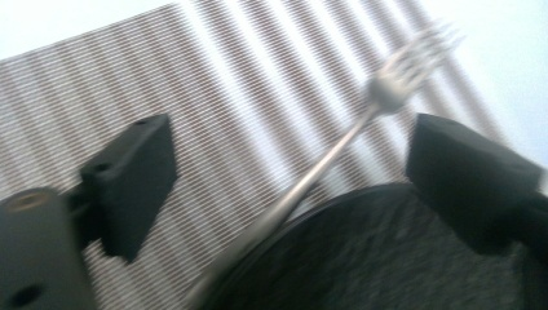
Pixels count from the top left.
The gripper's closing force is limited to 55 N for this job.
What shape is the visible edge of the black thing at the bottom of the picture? Its visible edge is curved, like part of a circle.
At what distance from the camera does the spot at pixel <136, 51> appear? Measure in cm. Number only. 12.9
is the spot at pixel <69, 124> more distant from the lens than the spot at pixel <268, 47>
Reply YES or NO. NO
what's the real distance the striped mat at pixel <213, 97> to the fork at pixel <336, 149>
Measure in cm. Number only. 6.5
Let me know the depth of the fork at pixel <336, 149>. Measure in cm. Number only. 14.0
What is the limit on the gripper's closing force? 55 N
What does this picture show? A metal fork lies on a striped surface, with dark gripper fingers at the sides and a black curved object at the bottom.
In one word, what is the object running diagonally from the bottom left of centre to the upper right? Fork
